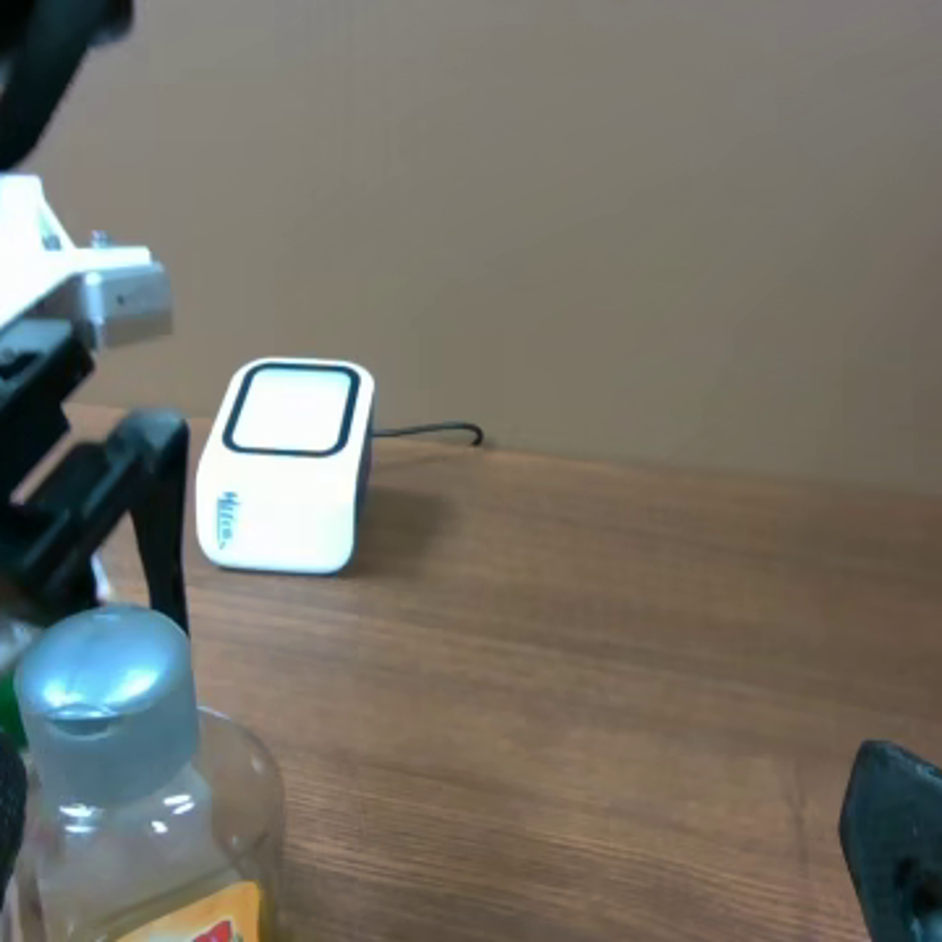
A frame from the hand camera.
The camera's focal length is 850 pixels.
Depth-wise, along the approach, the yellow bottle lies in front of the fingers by 0.045m.
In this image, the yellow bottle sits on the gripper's left.
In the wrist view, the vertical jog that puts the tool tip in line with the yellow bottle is 0.066m down.
